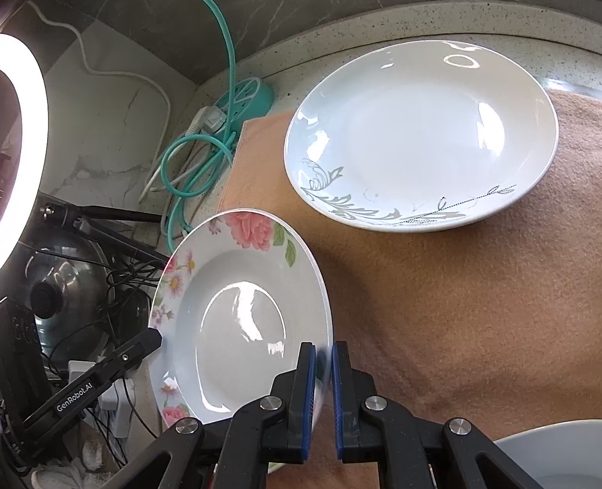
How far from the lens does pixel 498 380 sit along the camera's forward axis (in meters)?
0.092

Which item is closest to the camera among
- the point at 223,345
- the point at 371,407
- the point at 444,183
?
the point at 371,407

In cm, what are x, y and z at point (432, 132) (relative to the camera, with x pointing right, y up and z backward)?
(8.5, 7.8, -15.7)

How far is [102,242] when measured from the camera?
248 millimetres

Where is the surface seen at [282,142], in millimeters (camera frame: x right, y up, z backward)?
(-17, 92, -233)

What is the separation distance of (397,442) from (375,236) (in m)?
0.117

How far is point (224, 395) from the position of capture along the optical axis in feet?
0.562

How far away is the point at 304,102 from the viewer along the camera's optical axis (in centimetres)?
19.6

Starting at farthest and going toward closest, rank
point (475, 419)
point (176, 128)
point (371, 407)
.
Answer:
point (176, 128)
point (475, 419)
point (371, 407)

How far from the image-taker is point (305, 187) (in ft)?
0.528

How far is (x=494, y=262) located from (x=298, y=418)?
11.7cm

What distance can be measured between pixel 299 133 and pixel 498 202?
0.463ft

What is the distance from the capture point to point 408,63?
0.171 meters

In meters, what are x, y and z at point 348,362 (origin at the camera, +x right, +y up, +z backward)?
(0.018, -0.045, -0.096)

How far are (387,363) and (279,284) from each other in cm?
8.0

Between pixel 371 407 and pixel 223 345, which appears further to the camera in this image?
pixel 223 345

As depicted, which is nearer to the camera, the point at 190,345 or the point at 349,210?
the point at 349,210

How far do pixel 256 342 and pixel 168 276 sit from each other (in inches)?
4.02

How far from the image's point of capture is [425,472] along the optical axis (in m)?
0.041

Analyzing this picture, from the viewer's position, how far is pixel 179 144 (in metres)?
0.278

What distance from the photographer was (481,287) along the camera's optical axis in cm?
11.2

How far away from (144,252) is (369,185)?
0.809ft

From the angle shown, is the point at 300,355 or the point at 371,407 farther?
the point at 300,355
